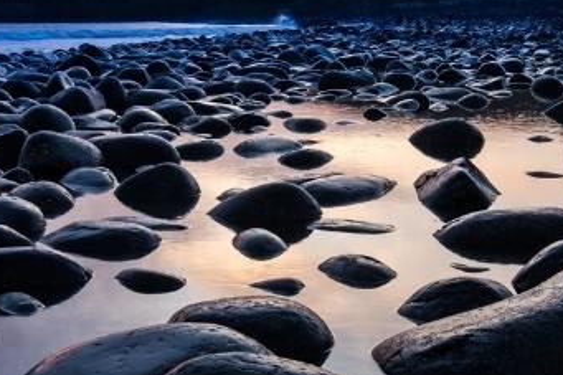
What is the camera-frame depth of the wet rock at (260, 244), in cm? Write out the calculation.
Edges: (232, 244), (287, 244)
Actual size across the line of sight ≈ 20.4 cm
Size in pixels = 287 − 232 = 55 px
Focal length ≈ 1010 px
Depth = focal length × actual size ÷ size in pixels = 1010 × 20.4 ÷ 55 = 374.6 cm
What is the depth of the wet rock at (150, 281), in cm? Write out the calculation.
Edges: (115, 276), (183, 287)
Actual size across the line of sight ≈ 22.7 cm
Size in pixels = √((183 − 115)² + (287 − 276)²) = 69 px
Depth = focal length × actual size ÷ size in pixels = 1010 × 22.7 ÷ 69 = 332.3 cm
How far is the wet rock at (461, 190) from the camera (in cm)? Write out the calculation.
Edges: (418, 201), (488, 179)
Actual size across the line of sight ≈ 32.6 cm
Size in pixels = √((488 − 418)² + (201 − 179)²) = 73 px
Depth = focal length × actual size ÷ size in pixels = 1010 × 32.6 ÷ 73 = 451.0 cm
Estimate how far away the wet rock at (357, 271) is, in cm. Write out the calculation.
Edges: (318, 265), (396, 276)
Actual size across the line of sight ≈ 26.0 cm
Size in pixels = √((396 − 318)² + (276 − 265)²) = 79 px
Depth = focal length × actual size ÷ size in pixels = 1010 × 26.0 ÷ 79 = 332.4 cm
